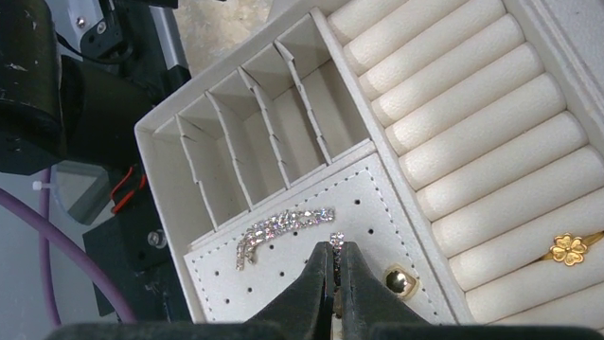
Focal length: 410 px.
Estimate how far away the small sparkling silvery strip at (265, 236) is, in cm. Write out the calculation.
Real span ≈ 3.9 cm
Edge pixels: (236, 253), (319, 208)
Span in pixels = sqrt((319 - 236)^2 + (253 - 208)^2) = 94 px
Distance from the camera = focal length * real span / span in pixels = 410 * 3.9 / 94 = 17.0 cm
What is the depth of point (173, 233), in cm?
18.2
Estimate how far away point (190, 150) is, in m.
0.191
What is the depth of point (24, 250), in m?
0.349
